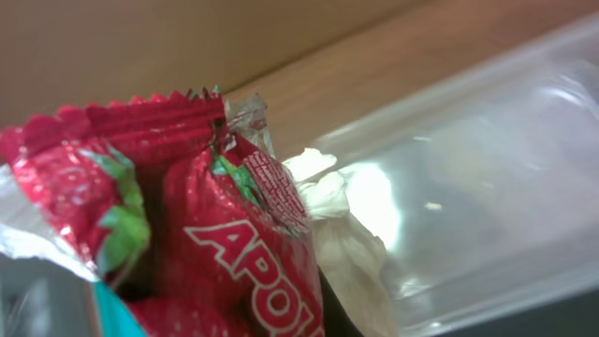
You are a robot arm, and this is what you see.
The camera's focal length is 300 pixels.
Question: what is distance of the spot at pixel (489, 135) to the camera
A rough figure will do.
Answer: 14 inches

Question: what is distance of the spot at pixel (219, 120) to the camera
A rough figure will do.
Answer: 3 inches

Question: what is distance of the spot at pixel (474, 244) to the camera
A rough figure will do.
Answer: 13 inches

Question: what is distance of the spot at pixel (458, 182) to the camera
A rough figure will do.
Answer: 13 inches

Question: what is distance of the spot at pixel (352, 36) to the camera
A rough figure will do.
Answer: 16 inches

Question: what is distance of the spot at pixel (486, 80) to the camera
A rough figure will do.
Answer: 14 inches

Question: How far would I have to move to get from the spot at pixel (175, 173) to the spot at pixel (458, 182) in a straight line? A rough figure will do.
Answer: 14 inches

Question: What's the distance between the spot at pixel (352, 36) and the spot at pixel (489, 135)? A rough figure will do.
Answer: 9 inches

